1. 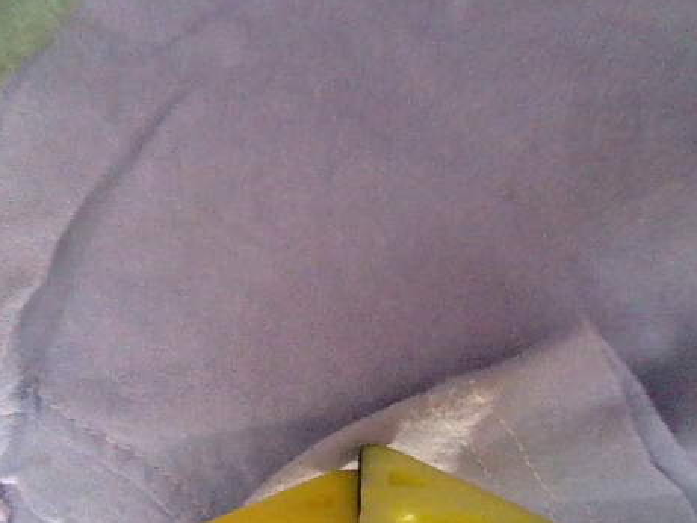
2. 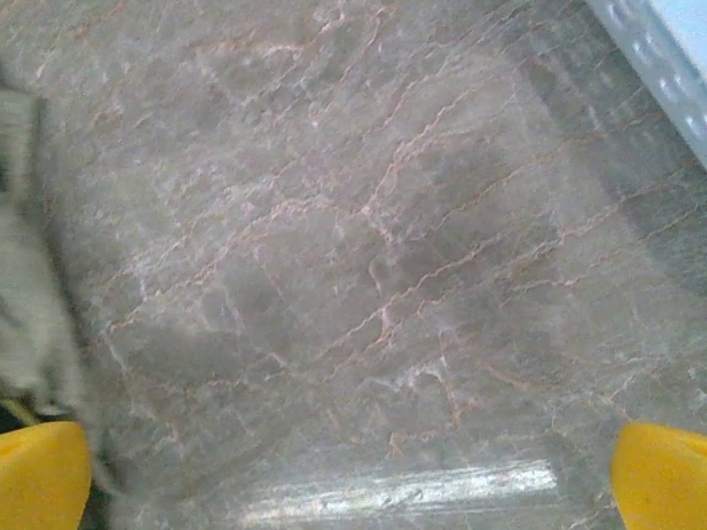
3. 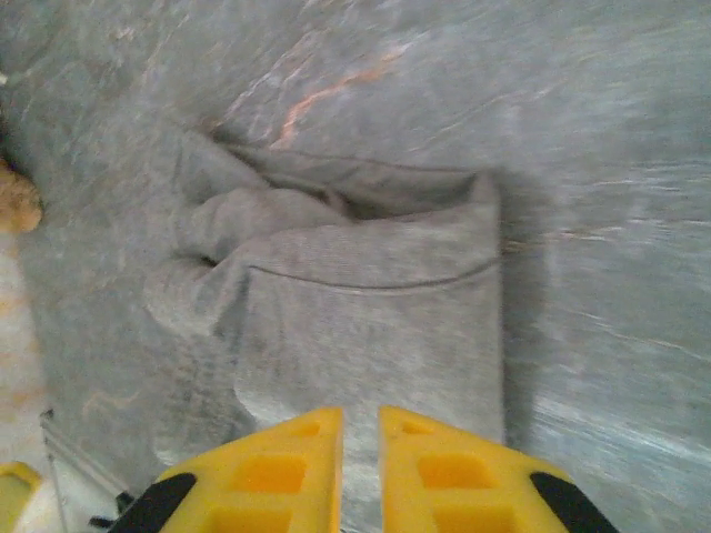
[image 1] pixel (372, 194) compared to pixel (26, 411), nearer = pixel (372, 194)
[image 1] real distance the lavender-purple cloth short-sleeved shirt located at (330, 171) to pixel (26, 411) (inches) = 3.1
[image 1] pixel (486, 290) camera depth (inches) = 3.9
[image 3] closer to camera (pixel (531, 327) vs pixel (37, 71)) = pixel (531, 327)
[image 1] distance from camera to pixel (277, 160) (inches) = 3.8
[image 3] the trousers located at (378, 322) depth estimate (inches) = 6.1
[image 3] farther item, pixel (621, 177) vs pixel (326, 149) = pixel (326, 149)
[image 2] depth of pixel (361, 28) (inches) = 8.1
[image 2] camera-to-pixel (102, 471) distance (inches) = 10.6
